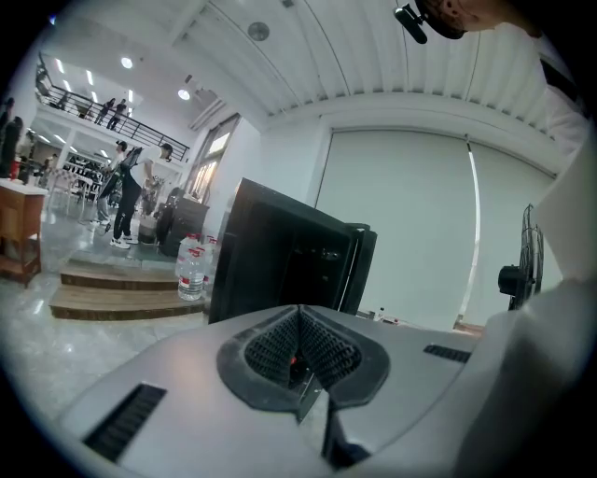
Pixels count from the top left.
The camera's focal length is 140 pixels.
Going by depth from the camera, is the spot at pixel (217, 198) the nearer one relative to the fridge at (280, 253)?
No
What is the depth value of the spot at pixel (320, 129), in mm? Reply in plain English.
Relative to the camera, the spot at pixel (320, 129) sits at a depth of 1698 mm.
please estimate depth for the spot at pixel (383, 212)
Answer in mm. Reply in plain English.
From the lens, the spot at pixel (383, 212) is about 1366 mm away.
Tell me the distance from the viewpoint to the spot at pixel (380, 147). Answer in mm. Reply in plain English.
Relative to the camera, the spot at pixel (380, 147) sits at a depth of 1470 mm.
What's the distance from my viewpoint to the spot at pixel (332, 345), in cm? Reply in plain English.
Seen from the camera, the spot at pixel (332, 345) lies at a depth of 7.0 cm.
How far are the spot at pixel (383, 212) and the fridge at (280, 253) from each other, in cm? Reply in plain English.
The fridge at (280, 253) lies at a distance from the spot at pixel (383, 212) of about 128.2 cm.
